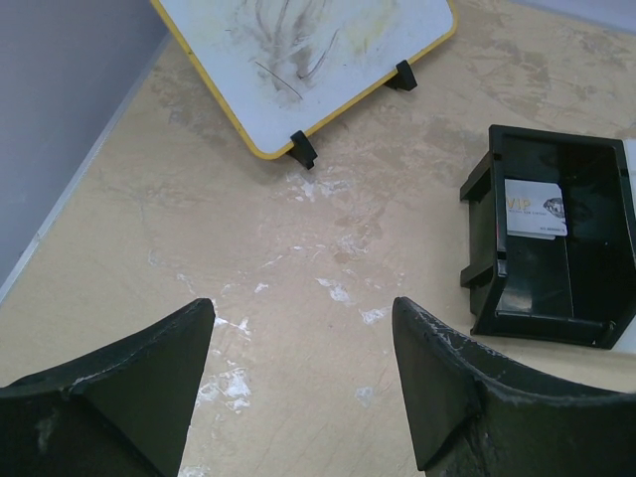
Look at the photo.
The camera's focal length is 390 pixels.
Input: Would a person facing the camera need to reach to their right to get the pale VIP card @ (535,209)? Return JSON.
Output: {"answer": "no"}
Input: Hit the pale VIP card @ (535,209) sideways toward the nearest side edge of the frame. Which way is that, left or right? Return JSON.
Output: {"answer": "right"}
